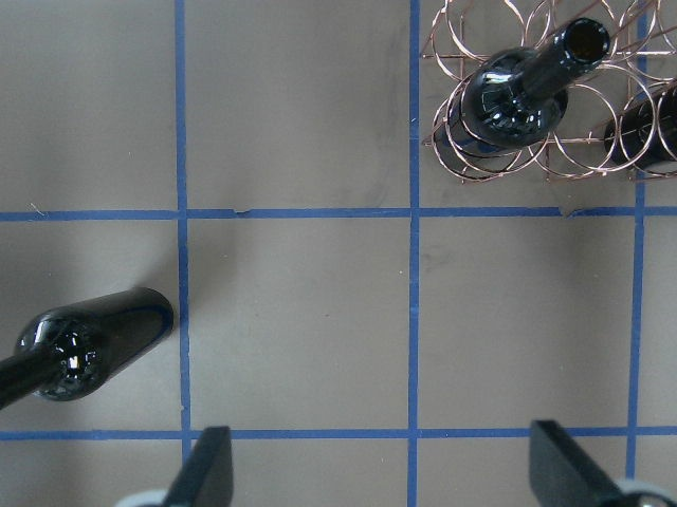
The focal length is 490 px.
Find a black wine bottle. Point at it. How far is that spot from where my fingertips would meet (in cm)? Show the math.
Where the fingertips would meet: at (377, 433), depth ≈ 16.0 cm
Black wine bottle: at (74, 345), depth ≈ 35.7 cm
Ahead = object depth − fingertip depth = 35.7 − 16.0 = 19.7 cm
Right of the fingertips ≈ -20.9 cm
Down from the fingertips ≈ 1.0 cm
Straight-line distance = √(ahead² + right² + down²) = √(19.7² + (-20.9)² + 1.0²) = 28.7 cm
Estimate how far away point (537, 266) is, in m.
0.52
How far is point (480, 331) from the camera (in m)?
0.52
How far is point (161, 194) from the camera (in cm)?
51.4
